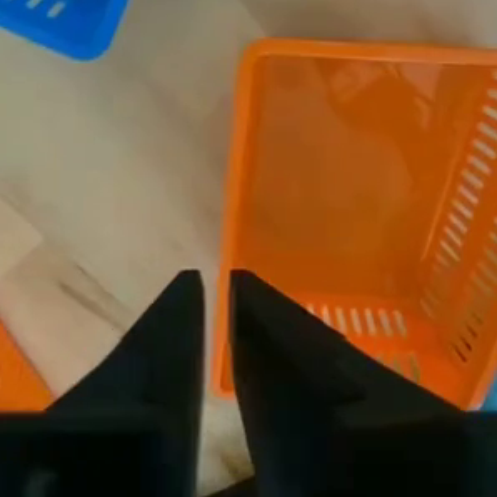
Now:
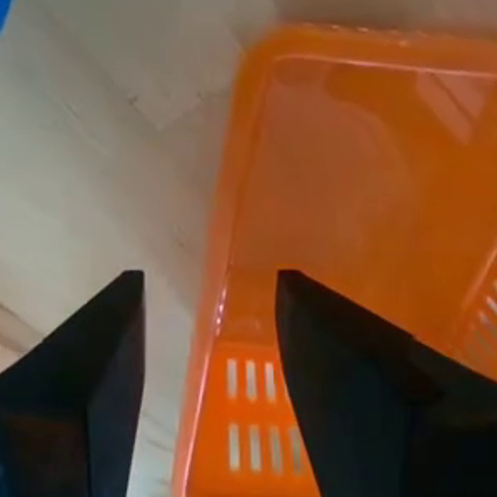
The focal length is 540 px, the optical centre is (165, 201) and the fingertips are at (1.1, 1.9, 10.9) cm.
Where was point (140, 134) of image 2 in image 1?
[182, 123]
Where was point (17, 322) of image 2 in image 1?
[87, 279]
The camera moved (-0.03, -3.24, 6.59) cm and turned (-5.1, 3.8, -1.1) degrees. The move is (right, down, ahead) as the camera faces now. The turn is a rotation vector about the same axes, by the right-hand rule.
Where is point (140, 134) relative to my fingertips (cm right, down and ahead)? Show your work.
In image 1: (182, 123)
Lens distortion: small
Corrected for the turn = (182, 123) rotated by (5.1, -3.8, 1.1) degrees = (148, 73)
Shift in y = 73 − 134 = -61 px
Pixels from centre = 73 − 201 = -128 px
Depth = (focal length × move down − pixels from centre × move ahead) ÷ shift = (540 × (-3.24) − (-128) × 6.59) ÷ (-61) = (-1749.6 − (-843.52)) ÷ (-61) = -906.08 ÷ (-61) = 14.9 cm
Right of the camera = (x − centre x) × depth ÷ focal length = (140 − 165) × 14.9 ÷ 540 = -0.7 cm
Down from the camera = (y − centre y) × depth ÷ focal length = (134 − 201) × 14.9 ÷ 540 = -1.8 cm
From the fingertips = (right, down, depth) − fingertips = (-0.7, -1.8, 14.9) − (1.1, 1.9, 10.9) = (-1.8, -3.7, 4.0) cm
Between the fingers? no
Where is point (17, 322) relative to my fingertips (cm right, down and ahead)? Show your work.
In image 1: (87, 279)
Lens distortion: small
Corrected for the turn = (87, 279) rotated by (5.1, -3.8, 1.1) degrees = (50, 229)
Shift in y = 229 − 322 = -93 px
Pixels from centre = 229 − 201 = 28 px
Depth = (focal length × move down − pixels from centre × move ahead) ÷ shift = (540 × (-3.24) − 28 × 6.59) ÷ (-93) = (-1749.6 − 184.52) ÷ (-93) = -1934.12 ÷ (-93) = 20.8 cm
Right of the camera = (x − centre x) × depth ÷ focal length = (17 − 165) × 20.8 ÷ 540 = -5.7 cm
Down from the camera = (y − centre y) × depth ÷ focal length = (322 − 201) × 20.8 ÷ 540 = 4.7 cm
From the fingertips = (right, down, depth) − fingertips = (-5.7, 4.7, 20.8) − (1.1, 1.9, 10.9) = (-6.8, 2.8, 9.9) cm
Between the fingers? no
